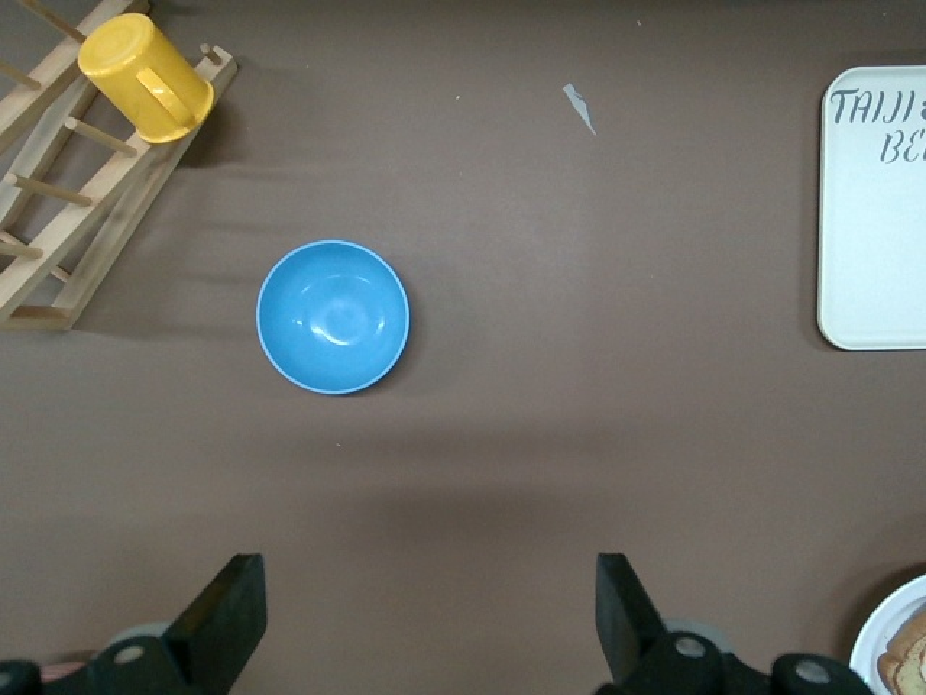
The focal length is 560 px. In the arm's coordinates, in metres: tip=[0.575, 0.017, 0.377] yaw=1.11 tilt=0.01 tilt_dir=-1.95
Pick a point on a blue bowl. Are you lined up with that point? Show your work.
Blue bowl: at (333, 303)
Where the gripper would land: (463, 382)
Error right in the image ≈ -0.121 m
Error up in the image ≈ 0.080 m
Image right, in the arm's axes = (cos(yaw), sin(yaw)) = (cos(1.11), sin(1.11)) = (0.445, 0.896)
Image up, in the arm's axes = (-sin(yaw), cos(yaw)) = (-0.896, 0.445)
Move = error right × image right + error up × image up = -0.121 × (0.445, 0.896) + 0.080 × (-0.896, 0.445) = (-0.126, -0.073) m
New position = tip + move = (0.575, 0.017) + (-0.126, -0.073) = (0.449, -0.056) m
Distance to move = √((-0.126)² + (-0.073)²) = 0.146 m
Lined up (within 0.02 m)? 0.146 ≥ 0.02, so no
